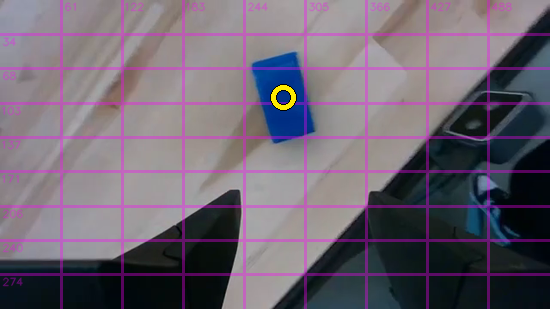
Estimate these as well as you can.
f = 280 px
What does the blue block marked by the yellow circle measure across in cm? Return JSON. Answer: {"estimate_cm": 3.5}
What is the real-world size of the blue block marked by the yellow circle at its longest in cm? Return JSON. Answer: {"estimate_cm": 6.2}
